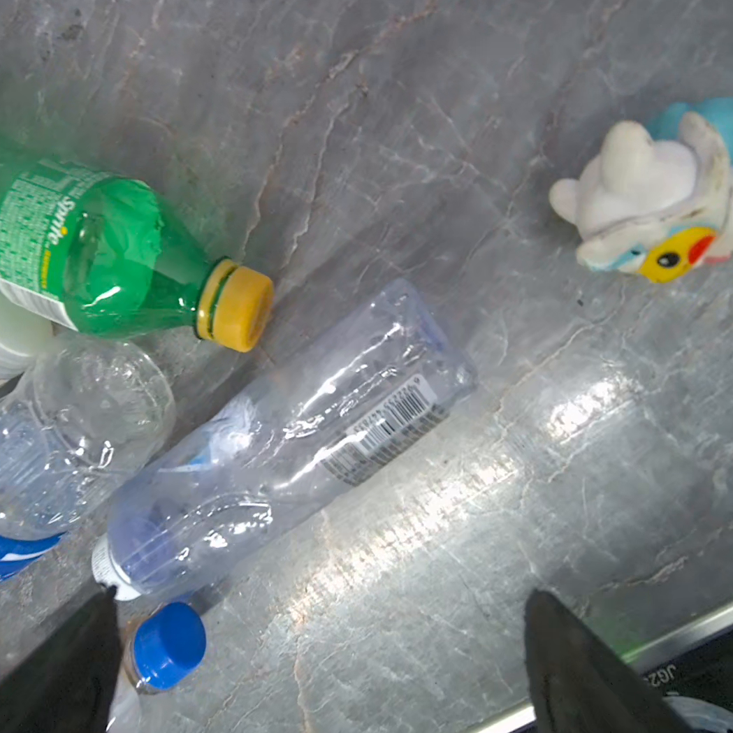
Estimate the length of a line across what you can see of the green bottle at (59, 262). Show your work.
Real size ≈ 5.5 cm
Opposite edges: (42, 314), (91, 168)
Size in pixels = sqrt((91 - 42)^2 + (314 - 168)^2) = 154 px
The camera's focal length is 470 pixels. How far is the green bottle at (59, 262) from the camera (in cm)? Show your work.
Depth = focal length * real size / size in pixels = 470 * 5.5 / 154 = 16.8 cm
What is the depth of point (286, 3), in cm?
18.9
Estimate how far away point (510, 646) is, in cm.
21.3
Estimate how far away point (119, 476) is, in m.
0.19
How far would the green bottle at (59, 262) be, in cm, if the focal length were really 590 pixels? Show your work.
Depth = focal length * real size / size in pixels = 590 * 5.5 / 154 = 21.1 cm
